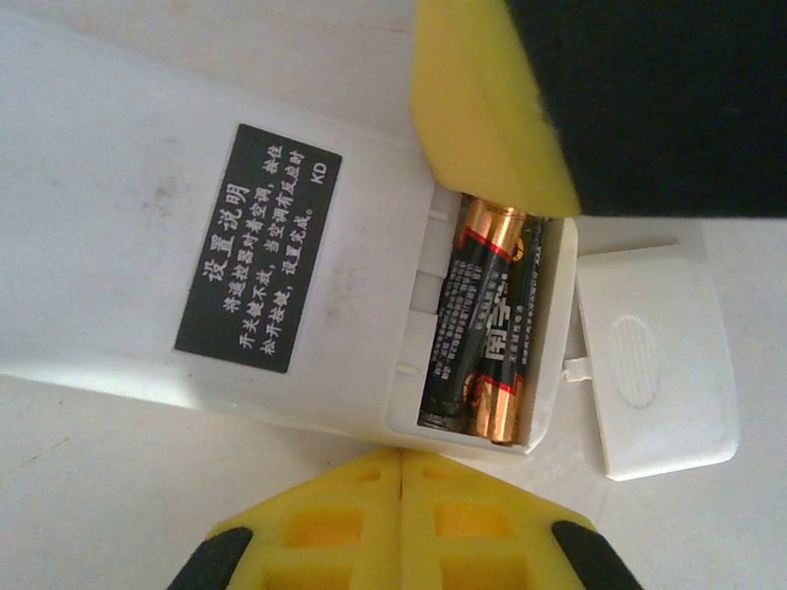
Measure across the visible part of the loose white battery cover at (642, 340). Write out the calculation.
Physical size ≈ 4.9 cm
Edge pixels: (626, 248), (666, 472)
Size in pixels = √((666 - 626)² + (472 - 248)²) = 228 px
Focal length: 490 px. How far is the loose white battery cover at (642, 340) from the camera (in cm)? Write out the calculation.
Depth = focal length × physical size / size in pixels = 490 × 4.9 / 228 = 10.5 cm
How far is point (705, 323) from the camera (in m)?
0.10
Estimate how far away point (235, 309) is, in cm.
7.4
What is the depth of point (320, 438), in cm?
9.3
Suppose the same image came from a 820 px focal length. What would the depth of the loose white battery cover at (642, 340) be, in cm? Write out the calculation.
Depth = focal length × physical size / size in pixels = 820 × 4.9 / 228 = 17.6 cm
